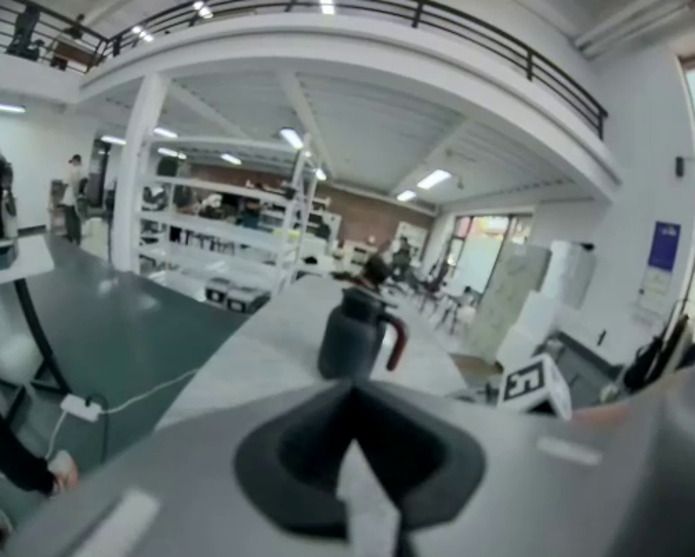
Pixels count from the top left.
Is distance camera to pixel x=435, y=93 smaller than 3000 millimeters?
yep
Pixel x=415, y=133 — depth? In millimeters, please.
3084 millimeters
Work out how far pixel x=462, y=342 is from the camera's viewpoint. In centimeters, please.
376.4 centimeters
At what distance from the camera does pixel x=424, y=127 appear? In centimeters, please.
280.3 centimeters
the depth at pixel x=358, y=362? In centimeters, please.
43.1 centimeters
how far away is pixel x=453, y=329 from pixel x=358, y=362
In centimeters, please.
467.9 centimeters
